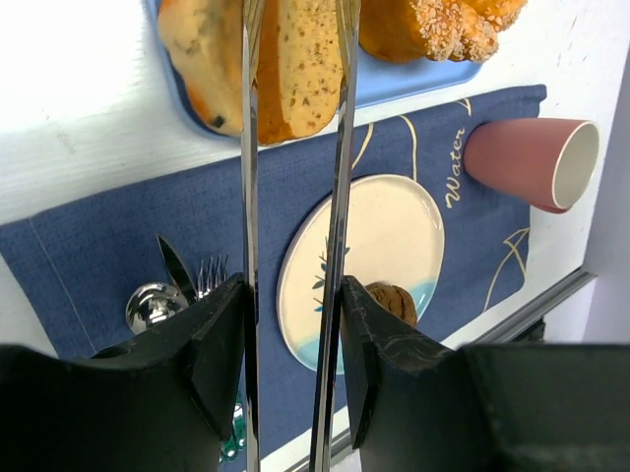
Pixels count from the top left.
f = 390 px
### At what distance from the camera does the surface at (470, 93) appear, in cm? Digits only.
39.0

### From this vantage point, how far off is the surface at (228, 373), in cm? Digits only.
11.4

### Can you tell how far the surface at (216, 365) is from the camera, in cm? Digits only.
9.9

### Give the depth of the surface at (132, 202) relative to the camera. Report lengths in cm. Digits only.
24.4

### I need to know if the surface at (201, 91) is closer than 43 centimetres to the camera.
Yes

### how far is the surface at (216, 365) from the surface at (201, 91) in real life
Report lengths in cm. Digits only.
15.8

